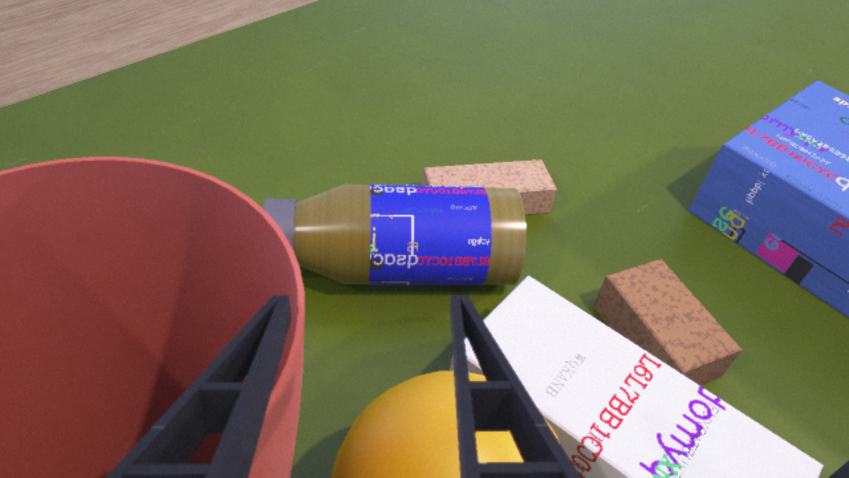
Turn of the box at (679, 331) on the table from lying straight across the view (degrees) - 66 degrees
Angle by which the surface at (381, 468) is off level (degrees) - 37 degrees
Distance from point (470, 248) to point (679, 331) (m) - 0.093 metres
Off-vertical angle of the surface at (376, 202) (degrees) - 84 degrees
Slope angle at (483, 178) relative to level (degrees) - 0 degrees
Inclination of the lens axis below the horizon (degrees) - 46 degrees
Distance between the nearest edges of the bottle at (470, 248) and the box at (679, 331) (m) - 0.038 metres
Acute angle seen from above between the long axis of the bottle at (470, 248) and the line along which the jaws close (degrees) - 4 degrees
